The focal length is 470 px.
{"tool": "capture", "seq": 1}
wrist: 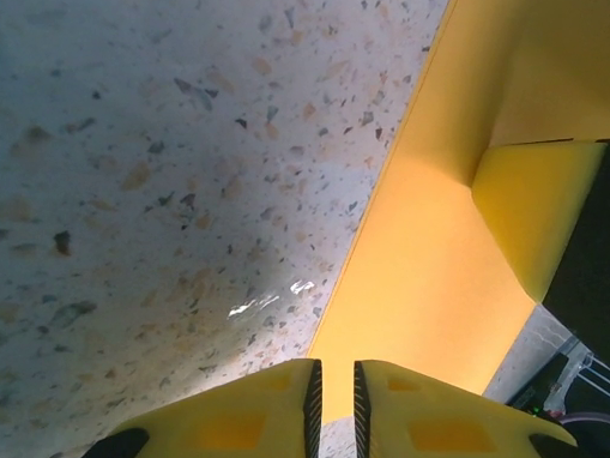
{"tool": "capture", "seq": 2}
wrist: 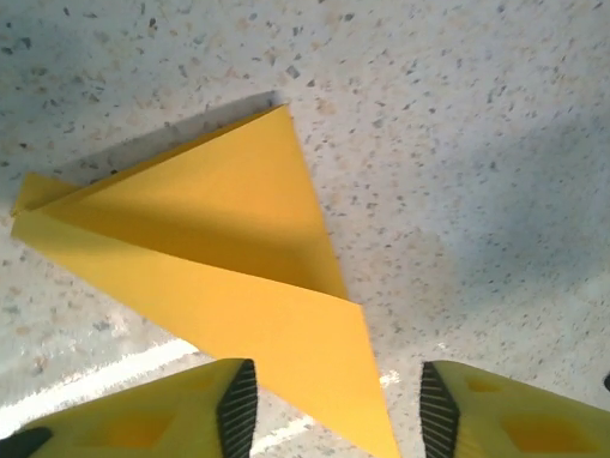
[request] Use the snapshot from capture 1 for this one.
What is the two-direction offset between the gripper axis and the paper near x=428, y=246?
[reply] right 26 millimetres, then up 2 millimetres
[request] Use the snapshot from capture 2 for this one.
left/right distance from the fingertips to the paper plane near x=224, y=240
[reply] left 37 millimetres
